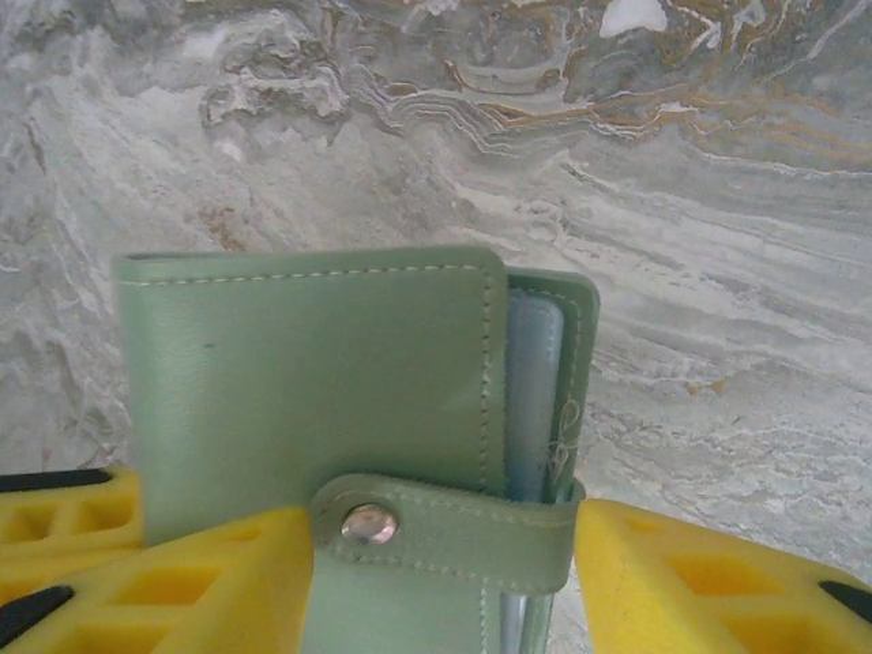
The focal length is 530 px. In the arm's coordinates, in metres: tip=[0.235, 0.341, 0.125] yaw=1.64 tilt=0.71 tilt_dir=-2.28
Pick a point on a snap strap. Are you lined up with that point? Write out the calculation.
Snap strap: pixel (507, 545)
Going straight down, the gripper lands at: (443, 529)
Error right in the image ≈ 0.009 m
Error up in the image ≈ -0.003 m
Image right, in the arm's axes = (cos(yaw), sin(yaw)) = (cos(1.64), sin(1.64)) = (-0.069, 0.998)
Image up, in the arm's axes = (-sin(yaw), cos(yaw)) = (-0.998, -0.069)
Move = error right × image right + error up × image up = 0.009 × (-0.069, 0.998) + (-0.003) × (-0.998, -0.069) = (0.002, 0.009) m
Target = tip + move = (0.235, 0.341) + (0.002, 0.009) = (0.237, 0.350) m
Length of the move = √(0.002² + 0.009²) = 0.009 m
Lined up (within 0.02 m)? 0.009 < 0.02, so yes
